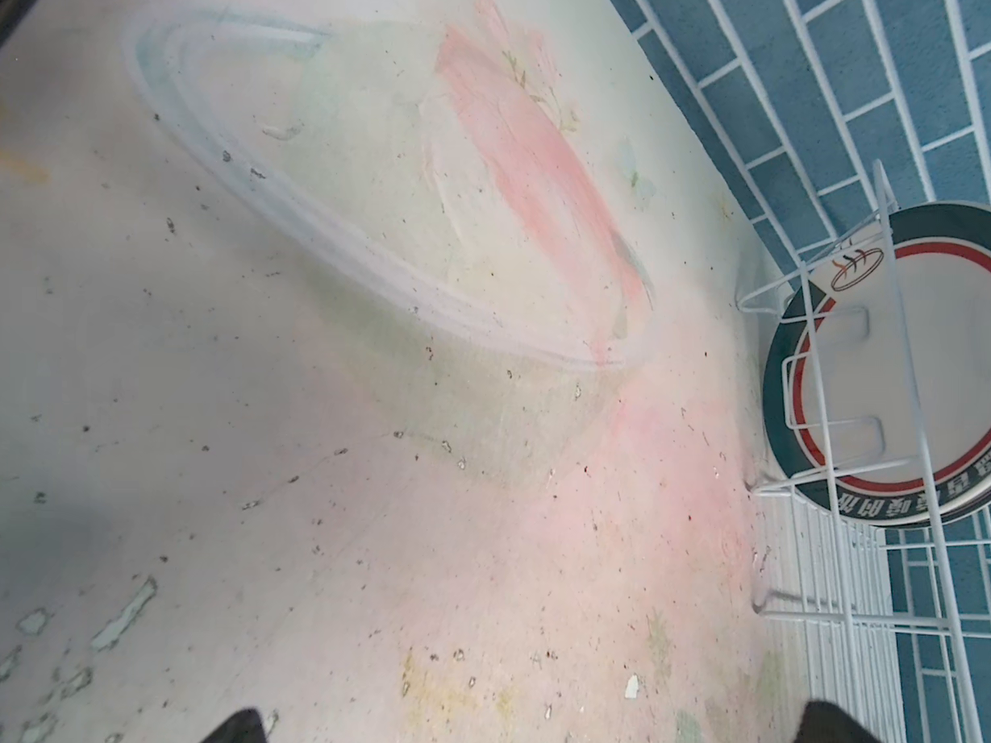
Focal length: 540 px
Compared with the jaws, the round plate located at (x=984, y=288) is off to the right.
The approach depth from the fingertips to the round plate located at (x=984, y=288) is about 25cm.
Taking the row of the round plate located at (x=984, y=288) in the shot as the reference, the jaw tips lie below it.
